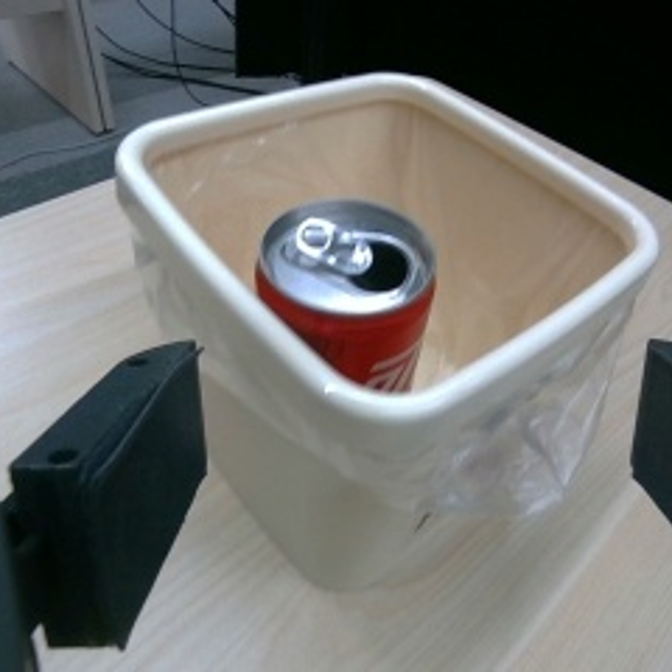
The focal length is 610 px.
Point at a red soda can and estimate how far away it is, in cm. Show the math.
Pixel: (345, 303)
Edge pixels: (255, 266), (428, 311)
Size in pixels = √((428 − 255)² + (311 − 266)²) = 179 px
Actual size ≈ 5.4 cm
Distance = focal length × actual size ÷ size in pixels = 610 × 5.4 ÷ 179 = 18.4 cm
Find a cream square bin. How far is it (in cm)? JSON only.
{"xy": [371, 547], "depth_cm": 23.4}
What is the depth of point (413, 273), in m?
0.187
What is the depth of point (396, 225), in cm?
19.9
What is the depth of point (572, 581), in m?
0.285
